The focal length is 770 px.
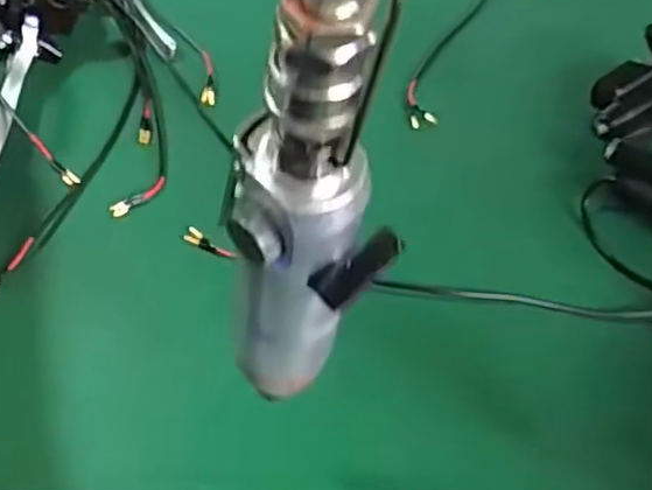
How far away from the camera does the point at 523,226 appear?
0.572 metres

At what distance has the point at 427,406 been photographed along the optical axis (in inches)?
19.19

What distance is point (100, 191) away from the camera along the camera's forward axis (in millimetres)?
510

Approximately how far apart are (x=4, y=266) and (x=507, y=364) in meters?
0.323

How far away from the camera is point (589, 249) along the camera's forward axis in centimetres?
56.5

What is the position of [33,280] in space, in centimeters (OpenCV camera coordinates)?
(-18.4, 2.2, 46.3)

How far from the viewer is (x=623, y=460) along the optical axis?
0.451 meters

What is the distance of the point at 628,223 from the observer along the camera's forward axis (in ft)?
1.996

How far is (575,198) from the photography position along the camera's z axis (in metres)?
0.573

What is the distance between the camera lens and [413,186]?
587mm

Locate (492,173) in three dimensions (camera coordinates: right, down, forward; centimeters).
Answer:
(11.1, -4.8, 58.3)

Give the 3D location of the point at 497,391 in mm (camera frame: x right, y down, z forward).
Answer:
(101, 91, 497)

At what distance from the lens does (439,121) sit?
0.597 m
